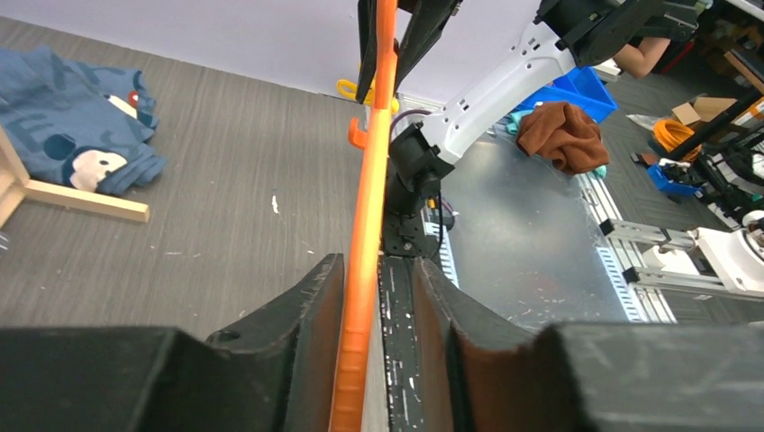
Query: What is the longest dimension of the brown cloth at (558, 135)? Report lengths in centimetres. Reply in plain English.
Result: Somewhere around 19.8 centimetres.
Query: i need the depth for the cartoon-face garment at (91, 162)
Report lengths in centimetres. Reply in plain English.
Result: The camera is 46.6 centimetres from the cartoon-face garment at (91, 162).
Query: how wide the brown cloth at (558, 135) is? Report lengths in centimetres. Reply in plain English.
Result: That'd be about 13.0 centimetres.
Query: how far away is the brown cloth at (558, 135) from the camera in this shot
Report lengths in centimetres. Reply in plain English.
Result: The camera is 83.2 centimetres from the brown cloth at (558, 135).
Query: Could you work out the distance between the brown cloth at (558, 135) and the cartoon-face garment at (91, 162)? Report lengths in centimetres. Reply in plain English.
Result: The distance is about 82.4 centimetres.
